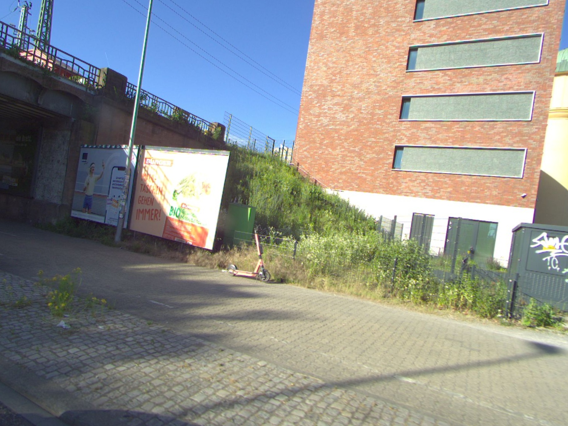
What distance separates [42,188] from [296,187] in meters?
11.0

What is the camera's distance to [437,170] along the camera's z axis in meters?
22.9

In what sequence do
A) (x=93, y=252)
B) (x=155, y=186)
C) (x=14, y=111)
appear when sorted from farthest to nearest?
1. (x=14, y=111)
2. (x=155, y=186)
3. (x=93, y=252)

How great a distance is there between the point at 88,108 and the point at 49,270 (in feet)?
31.8

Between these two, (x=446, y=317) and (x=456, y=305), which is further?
(x=456, y=305)

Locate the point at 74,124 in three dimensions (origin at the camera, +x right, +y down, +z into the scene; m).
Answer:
(-8.10, -3.28, 14.23)

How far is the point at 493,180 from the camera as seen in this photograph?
21.4m

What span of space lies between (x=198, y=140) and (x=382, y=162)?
11.8m

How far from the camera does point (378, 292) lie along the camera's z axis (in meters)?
8.20

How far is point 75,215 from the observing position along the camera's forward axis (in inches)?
543

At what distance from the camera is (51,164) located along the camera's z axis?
14.9 metres

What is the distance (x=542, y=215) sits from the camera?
65732 mm

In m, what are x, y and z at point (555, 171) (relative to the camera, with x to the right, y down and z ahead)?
(45.82, -6.65, 65.64)

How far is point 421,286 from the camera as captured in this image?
7781mm

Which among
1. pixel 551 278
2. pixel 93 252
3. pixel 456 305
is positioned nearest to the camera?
pixel 456 305

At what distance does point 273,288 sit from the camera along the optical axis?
7.95 metres

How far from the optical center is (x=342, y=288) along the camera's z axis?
859 cm

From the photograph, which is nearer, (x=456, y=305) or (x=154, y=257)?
(x=456, y=305)

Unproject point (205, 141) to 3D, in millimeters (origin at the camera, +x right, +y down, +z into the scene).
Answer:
(-4277, -3764, 20335)

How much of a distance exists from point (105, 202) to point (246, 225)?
560cm

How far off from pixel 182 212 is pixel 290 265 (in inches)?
155

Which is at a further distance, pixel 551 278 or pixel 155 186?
pixel 155 186

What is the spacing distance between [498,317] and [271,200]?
10518mm
